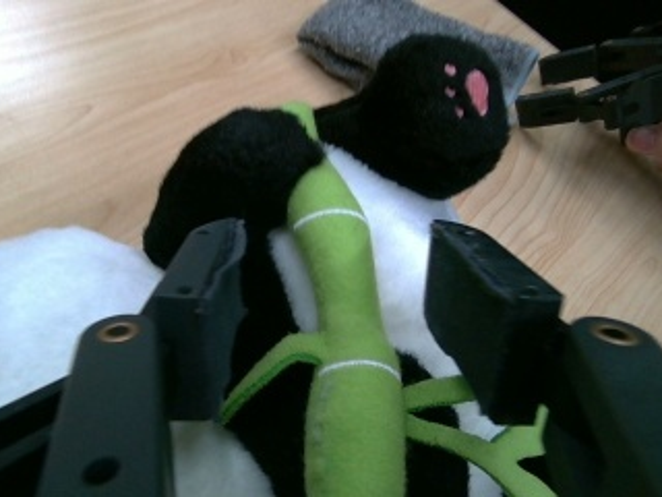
[INFO] more distant: pixel (514, 19) or pixel (110, 334): pixel (514, 19)
[INFO] more distant: pixel (551, 371) or pixel (642, 145): pixel (642, 145)
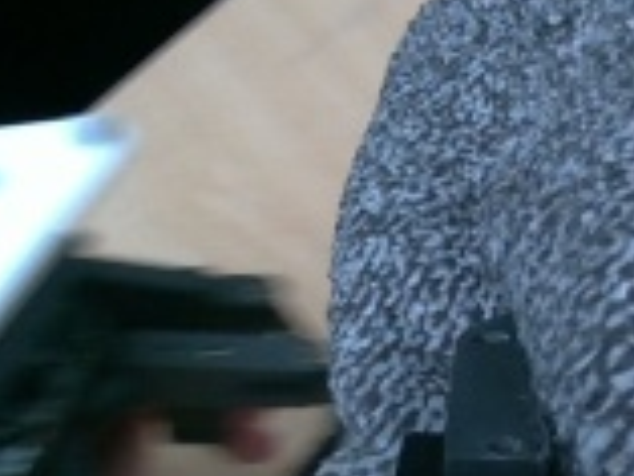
[INFO] more distant: pixel (26, 151) or pixel (312, 98): pixel (312, 98)
[INFO] more distant: pixel (252, 405) or pixel (329, 82): pixel (329, 82)
